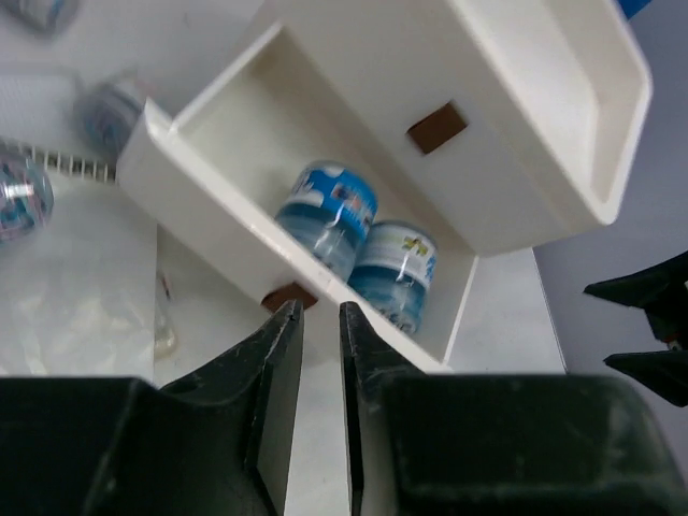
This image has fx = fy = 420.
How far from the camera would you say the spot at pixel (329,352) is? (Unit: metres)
around 0.302 m
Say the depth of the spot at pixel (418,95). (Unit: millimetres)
around 276 mm
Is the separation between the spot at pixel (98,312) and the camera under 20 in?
yes
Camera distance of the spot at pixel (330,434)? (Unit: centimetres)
around 40.1 cm
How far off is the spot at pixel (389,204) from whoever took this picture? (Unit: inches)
around 15.8 in
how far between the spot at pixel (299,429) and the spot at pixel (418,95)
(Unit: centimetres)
around 29.6 cm
